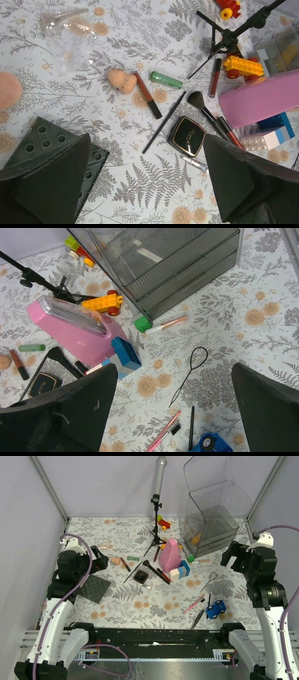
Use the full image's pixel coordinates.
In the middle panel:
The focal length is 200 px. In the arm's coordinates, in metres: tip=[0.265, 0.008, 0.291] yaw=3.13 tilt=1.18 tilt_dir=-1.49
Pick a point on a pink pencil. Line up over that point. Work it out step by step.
Pink pencil: pixel (164, 430)
Where the gripper would land: (205, 390)
Gap right in the image ≈ -0.086 m
Gap up in the image ≈ -0.079 m
Image right, in the arm's axes = (cos(yaw), sin(yaw)) = (cos(3.13), sin(3.13)) = (-1.000, 0.012)
Image up, in the arm's axes = (-sin(yaw), cos(yaw)) = (-0.012, -1.000)
Move = gap right × image right + gap up × image up = -0.086 × (-1.000, 0.012) + (-0.079) × (-0.012, -1.000) = (0.087, 0.078) m
New position = tip + move = (0.265, 0.008) + (0.087, 0.078) = (0.352, 0.086) m
Distance to move = √(0.087² + 0.078²) = 0.117 m
Lined up before the move (within 0.02 m)? 0.117 ≥ 0.02, so no
